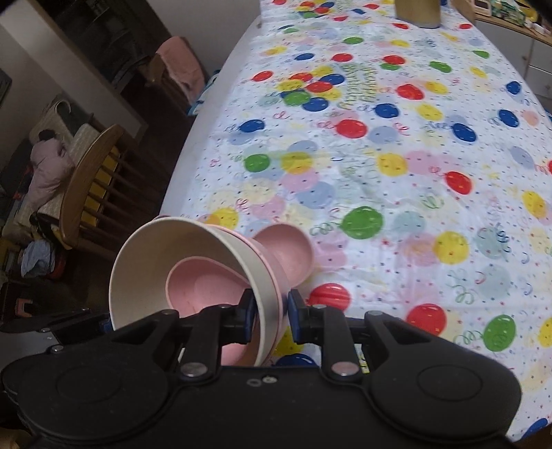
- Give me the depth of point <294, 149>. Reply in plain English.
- Point <294, 149> lies at roughly 15.3 inches from the camera.
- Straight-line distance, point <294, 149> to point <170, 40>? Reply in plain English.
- Point <294, 149> and point <170, 40> sit about 40.6 inches from each other.
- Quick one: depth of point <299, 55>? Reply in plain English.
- In this image, the depth of point <299, 55> is roughly 19.8 inches.
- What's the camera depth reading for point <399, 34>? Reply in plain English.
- Point <399, 34> is at a depth of 17.1 inches.
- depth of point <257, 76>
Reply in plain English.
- Seen from the camera, point <257, 76> lies at a depth of 20.3 inches.
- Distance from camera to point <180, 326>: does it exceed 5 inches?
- No.
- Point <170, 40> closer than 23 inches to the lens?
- No.
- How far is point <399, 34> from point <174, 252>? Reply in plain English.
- The distance separating point <399, 34> and point <174, 252> is roughly 27.4 inches.
